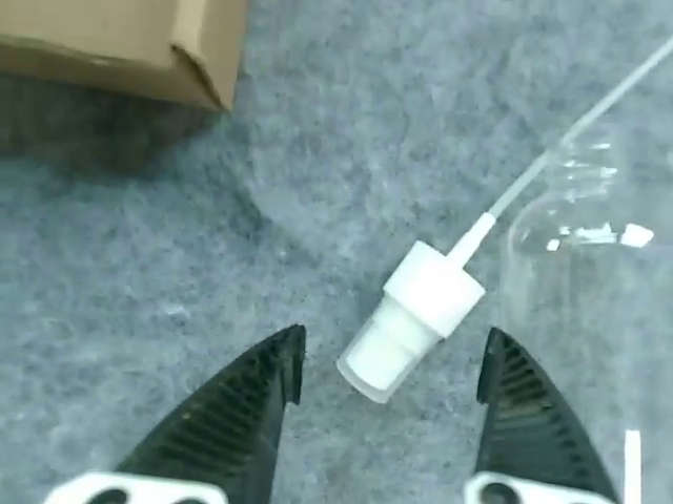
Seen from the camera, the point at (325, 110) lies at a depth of 134 mm.
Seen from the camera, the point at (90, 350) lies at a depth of 130 mm.
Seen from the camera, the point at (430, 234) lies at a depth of 134 mm.
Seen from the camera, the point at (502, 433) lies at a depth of 87 mm.
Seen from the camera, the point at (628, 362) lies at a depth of 136 mm.
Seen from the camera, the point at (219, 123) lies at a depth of 133 mm.
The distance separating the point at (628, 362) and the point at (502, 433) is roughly 72 mm.
